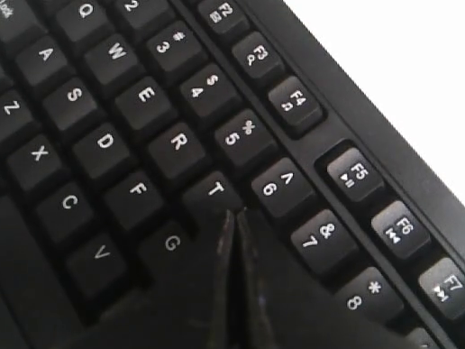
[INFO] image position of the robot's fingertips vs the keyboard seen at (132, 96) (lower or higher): lower
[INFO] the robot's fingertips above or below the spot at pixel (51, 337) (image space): above
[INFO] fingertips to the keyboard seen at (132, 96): 6cm
